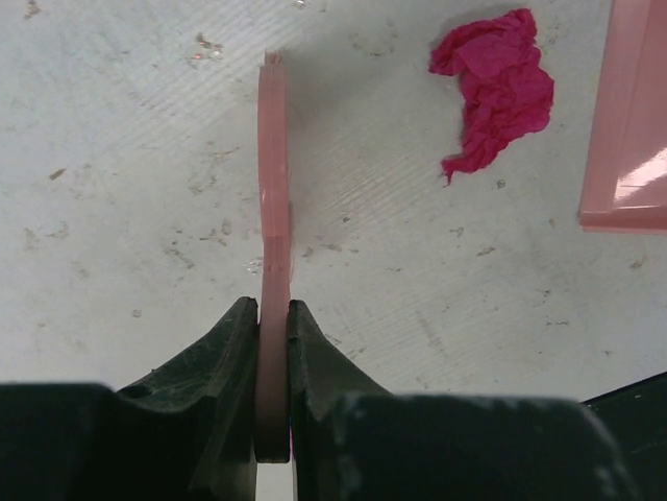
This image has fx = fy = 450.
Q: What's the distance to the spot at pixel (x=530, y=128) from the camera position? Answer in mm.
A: 254 millimeters
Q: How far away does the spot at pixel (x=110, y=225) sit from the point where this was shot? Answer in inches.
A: 11.2 inches
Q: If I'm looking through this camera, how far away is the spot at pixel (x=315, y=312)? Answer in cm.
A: 31.8 centimeters
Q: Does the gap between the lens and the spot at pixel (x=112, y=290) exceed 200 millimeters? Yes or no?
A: Yes
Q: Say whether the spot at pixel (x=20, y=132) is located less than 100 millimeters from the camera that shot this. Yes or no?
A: No
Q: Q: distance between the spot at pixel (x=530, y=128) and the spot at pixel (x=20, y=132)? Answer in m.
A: 0.297 meters
